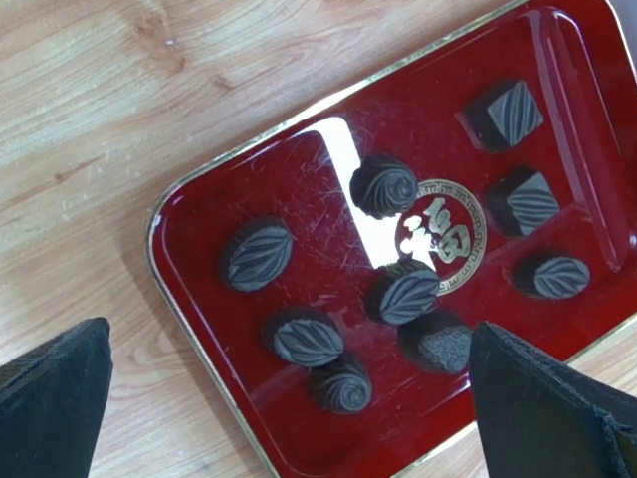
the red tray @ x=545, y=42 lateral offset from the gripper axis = 4.7 inches right
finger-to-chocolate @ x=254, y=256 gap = 4.8 inches
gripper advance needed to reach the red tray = 7.6 inches
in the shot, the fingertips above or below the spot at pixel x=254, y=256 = below
